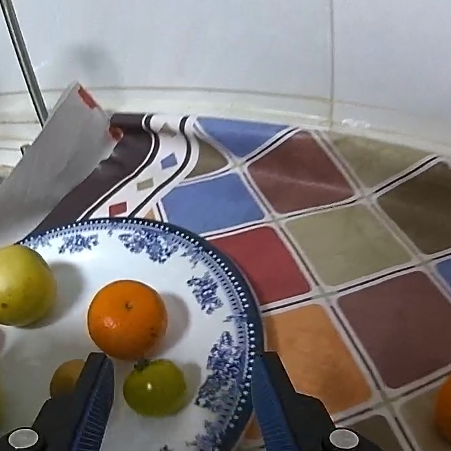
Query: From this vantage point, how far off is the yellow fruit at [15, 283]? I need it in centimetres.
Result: 21.2
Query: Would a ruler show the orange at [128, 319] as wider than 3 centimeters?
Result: Yes
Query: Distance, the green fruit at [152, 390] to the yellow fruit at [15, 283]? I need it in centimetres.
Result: 10.1
